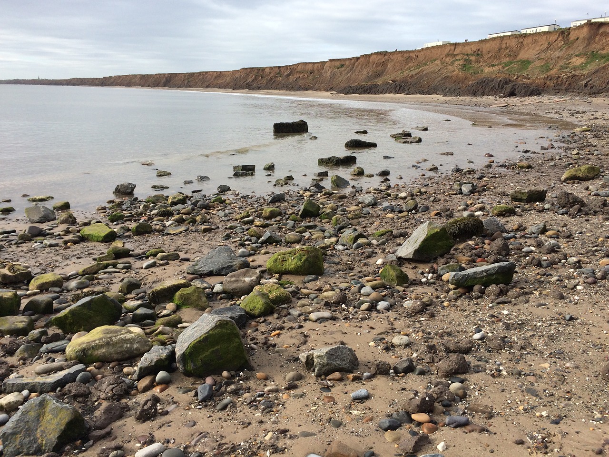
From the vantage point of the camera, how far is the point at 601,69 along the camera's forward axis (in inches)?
1469

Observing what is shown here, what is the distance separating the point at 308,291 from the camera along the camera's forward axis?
4.92 meters

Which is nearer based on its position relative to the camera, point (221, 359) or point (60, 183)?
point (221, 359)

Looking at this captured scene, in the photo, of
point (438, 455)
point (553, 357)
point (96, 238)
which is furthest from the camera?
point (96, 238)

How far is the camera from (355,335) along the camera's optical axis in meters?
3.90

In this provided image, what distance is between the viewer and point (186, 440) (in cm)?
272

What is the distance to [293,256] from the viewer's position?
5.45 m

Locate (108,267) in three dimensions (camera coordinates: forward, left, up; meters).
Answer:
(6.00, 2.86, -0.57)

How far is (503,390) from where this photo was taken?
9.83 feet

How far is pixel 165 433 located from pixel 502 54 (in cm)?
6251

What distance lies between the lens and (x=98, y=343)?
144 inches

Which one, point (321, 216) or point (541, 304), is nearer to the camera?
point (541, 304)

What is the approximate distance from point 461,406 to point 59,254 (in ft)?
21.3

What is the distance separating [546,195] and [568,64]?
44.6 metres

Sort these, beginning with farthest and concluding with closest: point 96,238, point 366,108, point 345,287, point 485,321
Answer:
point 366,108 → point 96,238 → point 345,287 → point 485,321

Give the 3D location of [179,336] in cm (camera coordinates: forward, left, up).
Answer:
(365, 111, -96)

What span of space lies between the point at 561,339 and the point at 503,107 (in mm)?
40027

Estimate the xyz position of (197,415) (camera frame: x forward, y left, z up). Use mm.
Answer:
(2953, 770, -1344)

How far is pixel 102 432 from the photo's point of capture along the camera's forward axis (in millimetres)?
2834

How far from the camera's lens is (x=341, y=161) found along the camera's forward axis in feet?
47.5

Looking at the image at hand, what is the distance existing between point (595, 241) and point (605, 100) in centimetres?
3464

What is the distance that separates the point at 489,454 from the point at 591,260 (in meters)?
3.50

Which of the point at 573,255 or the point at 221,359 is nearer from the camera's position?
the point at 221,359
